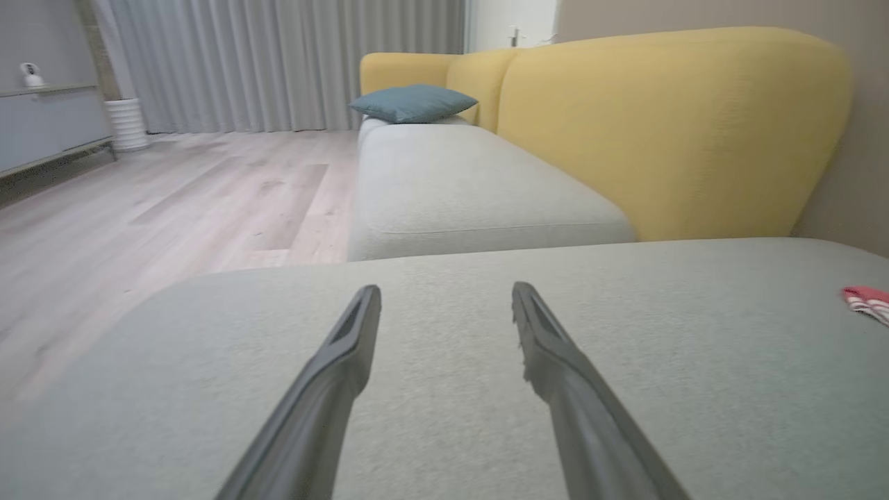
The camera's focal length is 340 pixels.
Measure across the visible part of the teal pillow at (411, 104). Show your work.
Actual size: about 63.5 cm
Opposite edges: (349, 104), (474, 104)
Size in pixels = 474 - 349 = 125 px
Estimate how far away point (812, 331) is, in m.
0.298
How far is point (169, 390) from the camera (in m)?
0.246
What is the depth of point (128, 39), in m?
2.764
